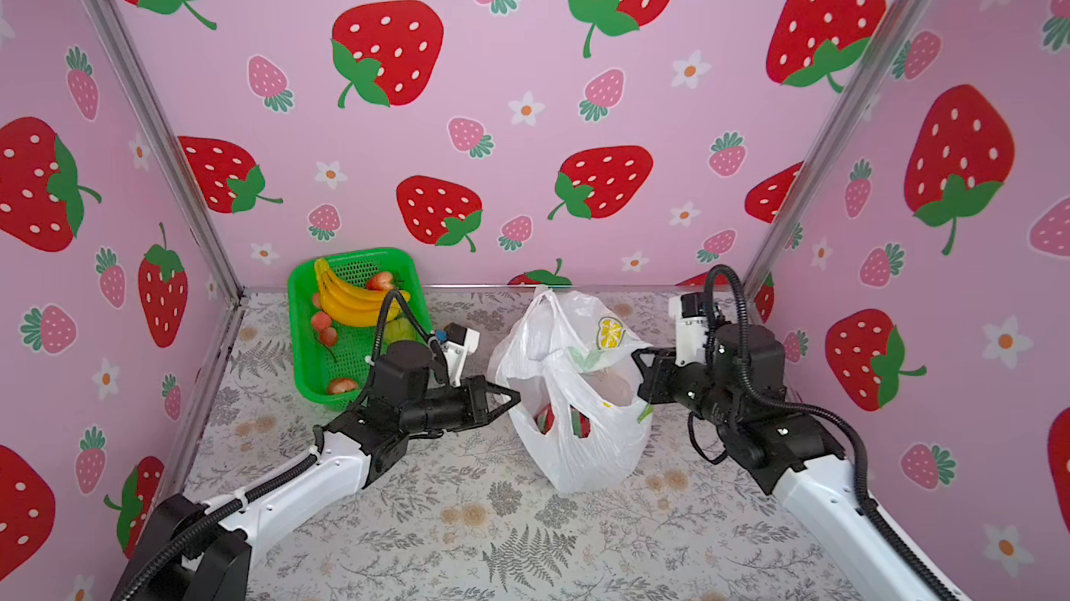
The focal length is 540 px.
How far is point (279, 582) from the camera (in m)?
0.84
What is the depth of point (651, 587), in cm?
83.5
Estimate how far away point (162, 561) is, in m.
0.40
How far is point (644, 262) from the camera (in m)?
1.23
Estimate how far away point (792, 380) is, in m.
1.14
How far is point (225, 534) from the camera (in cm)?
44.5
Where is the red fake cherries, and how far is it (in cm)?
(321, 322), 113.3 cm
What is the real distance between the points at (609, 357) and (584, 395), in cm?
7.1
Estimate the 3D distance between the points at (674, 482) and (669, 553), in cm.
12.6
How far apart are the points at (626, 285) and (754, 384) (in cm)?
74.3
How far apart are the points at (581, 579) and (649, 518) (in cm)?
15.9
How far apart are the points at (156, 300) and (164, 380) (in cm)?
14.8
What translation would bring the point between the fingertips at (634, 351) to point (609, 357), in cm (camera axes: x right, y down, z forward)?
-3.5, 0.8, 0.9
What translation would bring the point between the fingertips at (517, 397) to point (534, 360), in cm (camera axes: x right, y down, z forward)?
2.6, -5.2, 2.1
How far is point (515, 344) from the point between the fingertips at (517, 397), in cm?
7.7
